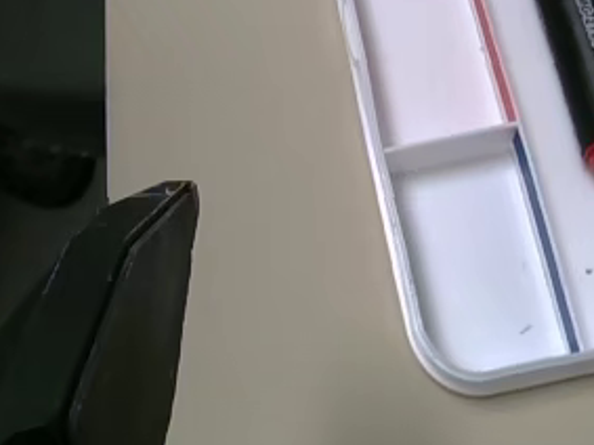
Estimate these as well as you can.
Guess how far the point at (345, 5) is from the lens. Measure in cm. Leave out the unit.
23.2
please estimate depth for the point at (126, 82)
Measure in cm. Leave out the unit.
24.5
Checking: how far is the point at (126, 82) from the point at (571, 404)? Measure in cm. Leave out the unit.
15.1
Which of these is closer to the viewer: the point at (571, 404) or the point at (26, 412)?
point at (26, 412)
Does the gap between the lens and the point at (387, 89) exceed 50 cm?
nope
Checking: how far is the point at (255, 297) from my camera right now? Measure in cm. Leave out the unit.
21.9
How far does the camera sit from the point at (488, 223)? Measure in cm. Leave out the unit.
21.5
